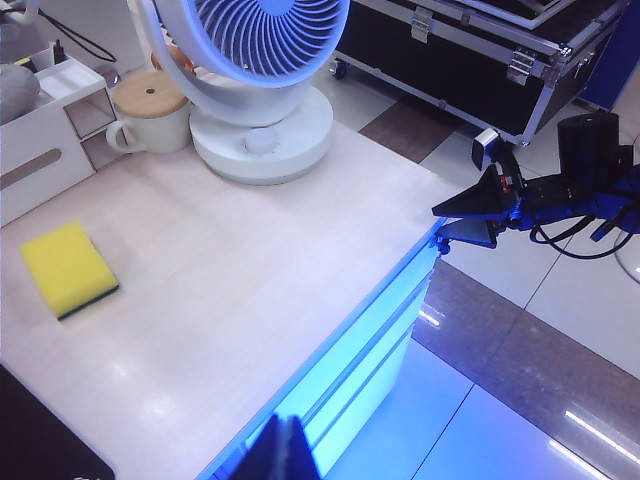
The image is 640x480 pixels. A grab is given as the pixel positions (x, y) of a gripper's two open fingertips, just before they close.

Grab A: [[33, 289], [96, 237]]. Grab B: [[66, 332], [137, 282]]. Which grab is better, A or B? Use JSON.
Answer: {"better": "A", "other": "misses"}

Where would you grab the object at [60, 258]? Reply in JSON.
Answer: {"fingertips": [[31, 293], [110, 253]]}

